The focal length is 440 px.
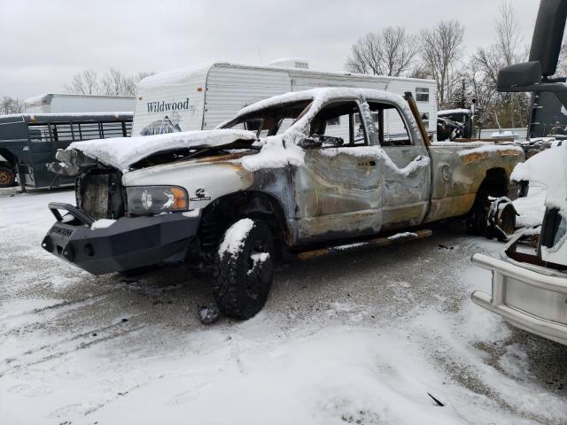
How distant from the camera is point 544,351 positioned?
298cm

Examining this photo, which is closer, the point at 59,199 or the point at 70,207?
the point at 70,207

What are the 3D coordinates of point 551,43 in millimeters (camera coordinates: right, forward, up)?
(1555, 2578, 979)

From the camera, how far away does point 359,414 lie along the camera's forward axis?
7.42ft

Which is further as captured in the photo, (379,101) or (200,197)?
(379,101)

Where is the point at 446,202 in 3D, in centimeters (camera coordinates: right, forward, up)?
(189, 517, 12)

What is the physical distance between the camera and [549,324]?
7.57ft

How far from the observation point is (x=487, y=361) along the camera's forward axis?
285cm

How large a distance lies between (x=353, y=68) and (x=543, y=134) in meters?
46.4

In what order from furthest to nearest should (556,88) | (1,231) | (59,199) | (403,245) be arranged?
(59,199), (1,231), (403,245), (556,88)

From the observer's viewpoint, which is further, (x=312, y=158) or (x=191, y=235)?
(x=312, y=158)

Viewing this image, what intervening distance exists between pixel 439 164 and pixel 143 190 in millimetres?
3373

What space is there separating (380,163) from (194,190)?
79.5 inches

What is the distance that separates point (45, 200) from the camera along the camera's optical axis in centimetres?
1182

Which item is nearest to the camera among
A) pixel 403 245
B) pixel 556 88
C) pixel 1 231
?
pixel 556 88

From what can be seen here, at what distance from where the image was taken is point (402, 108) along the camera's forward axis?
4926 mm

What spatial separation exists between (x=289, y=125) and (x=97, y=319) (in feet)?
8.44

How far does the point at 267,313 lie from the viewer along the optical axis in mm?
3615

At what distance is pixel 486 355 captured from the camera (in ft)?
9.60

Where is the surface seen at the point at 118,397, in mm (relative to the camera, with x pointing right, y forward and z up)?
(-924, 2486, -1038)

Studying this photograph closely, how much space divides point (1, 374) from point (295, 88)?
915cm

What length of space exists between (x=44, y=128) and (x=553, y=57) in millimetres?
13980

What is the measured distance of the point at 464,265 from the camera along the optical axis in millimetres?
4832
